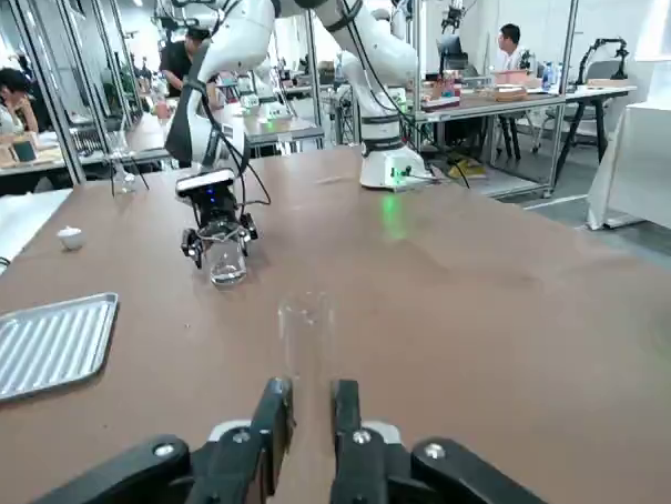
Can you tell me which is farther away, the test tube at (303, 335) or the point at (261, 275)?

point at (261, 275)

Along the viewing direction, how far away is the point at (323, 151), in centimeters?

187.4

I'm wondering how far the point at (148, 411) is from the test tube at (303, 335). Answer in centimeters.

46.8

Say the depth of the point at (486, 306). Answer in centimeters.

67.0

